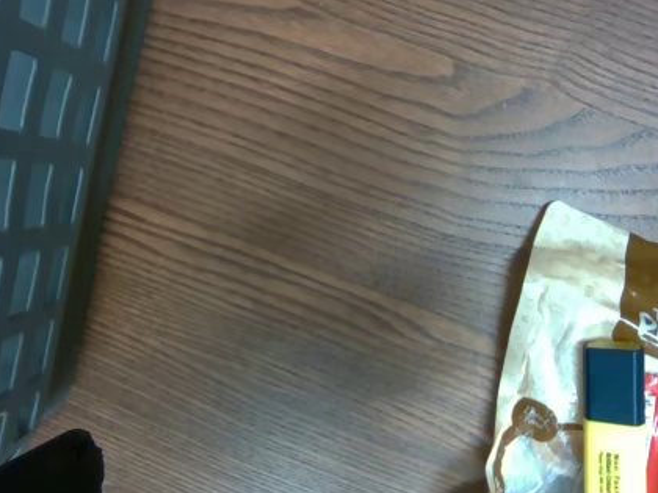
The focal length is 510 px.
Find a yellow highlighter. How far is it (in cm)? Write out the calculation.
Pixel: (614, 357)
Edge pixels: (585, 450), (646, 450)
Size in pixels = 646 - 585 = 61 px
Real size ≈ 2.5 cm
Depth = focal length * real size / size in pixels = 510 * 2.5 / 61 = 20.9 cm
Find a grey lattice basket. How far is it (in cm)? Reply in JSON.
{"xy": [2, 71], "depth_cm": 15.9}
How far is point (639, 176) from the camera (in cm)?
25.0
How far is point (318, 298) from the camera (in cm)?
27.1
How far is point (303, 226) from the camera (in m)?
0.267
